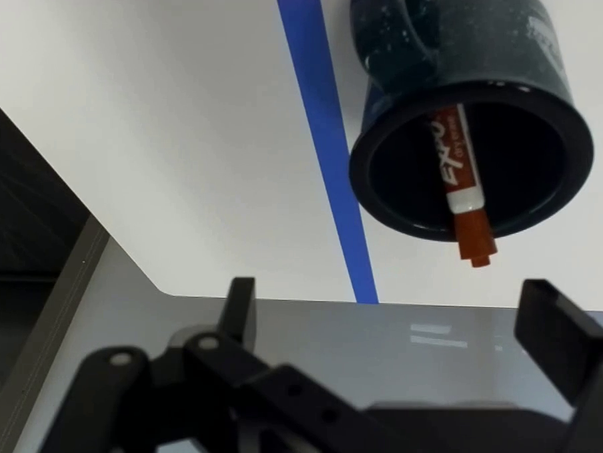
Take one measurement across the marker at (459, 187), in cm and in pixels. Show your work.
Physical span ≈ 1.6 cm
Edges: (446, 191), (480, 183)
Span in the image = √((480 - 446)² + (191 - 183)²) = 35 px
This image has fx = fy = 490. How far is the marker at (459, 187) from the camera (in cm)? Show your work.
Depth = focal length · physical span / span in the image = 490 · 1.6 / 35 = 22.4 cm
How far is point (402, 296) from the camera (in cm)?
49.3
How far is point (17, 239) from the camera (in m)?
2.152
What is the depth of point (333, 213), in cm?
40.4
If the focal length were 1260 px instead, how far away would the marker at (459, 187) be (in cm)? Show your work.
Depth = focal length · physical span / span in the image = 1260 · 1.6 / 35 = 57.6 cm
